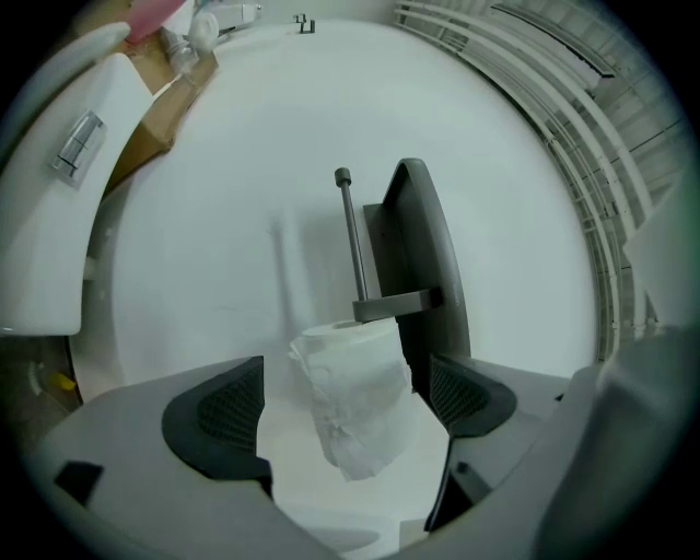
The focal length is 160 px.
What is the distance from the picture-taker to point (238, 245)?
0.205 metres

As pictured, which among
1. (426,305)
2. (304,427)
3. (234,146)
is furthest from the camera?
(234,146)

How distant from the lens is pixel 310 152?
0.235 meters

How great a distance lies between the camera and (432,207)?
0.438ft

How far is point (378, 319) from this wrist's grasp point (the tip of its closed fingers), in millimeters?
32

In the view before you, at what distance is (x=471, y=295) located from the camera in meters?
0.229

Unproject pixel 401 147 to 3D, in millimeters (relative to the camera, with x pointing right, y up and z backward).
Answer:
(99, 250, -257)

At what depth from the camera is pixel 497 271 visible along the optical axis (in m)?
0.240

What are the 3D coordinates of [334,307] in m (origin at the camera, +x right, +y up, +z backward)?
(-0.019, -0.037, -0.207)

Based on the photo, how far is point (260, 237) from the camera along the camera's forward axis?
208 mm

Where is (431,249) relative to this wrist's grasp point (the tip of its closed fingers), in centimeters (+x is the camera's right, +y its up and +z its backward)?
(6.5, 7.9, -2.7)

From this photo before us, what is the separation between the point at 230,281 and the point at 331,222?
163 millimetres

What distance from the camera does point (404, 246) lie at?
0.698 feet

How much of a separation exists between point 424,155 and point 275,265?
332 millimetres

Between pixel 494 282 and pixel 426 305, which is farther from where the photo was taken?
pixel 494 282

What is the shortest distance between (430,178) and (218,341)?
1.057ft

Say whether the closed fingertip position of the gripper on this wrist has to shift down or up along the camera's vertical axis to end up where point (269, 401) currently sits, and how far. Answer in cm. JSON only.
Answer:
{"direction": "down", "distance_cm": 11.7}

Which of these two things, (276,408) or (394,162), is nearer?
(276,408)

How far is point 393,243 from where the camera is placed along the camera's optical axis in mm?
221

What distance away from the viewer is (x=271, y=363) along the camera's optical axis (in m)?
0.190

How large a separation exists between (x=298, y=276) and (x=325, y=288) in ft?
0.127

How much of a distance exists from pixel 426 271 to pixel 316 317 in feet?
0.455

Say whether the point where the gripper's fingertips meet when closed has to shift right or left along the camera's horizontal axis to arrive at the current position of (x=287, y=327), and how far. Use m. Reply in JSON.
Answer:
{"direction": "left", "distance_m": 0.087}

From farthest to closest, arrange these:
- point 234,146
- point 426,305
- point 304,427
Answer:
1. point 234,146
2. point 304,427
3. point 426,305

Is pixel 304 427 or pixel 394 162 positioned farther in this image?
pixel 394 162

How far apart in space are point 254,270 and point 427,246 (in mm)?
208

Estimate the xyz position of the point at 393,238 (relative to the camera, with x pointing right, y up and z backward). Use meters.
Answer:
(0.061, 0.055, -0.222)
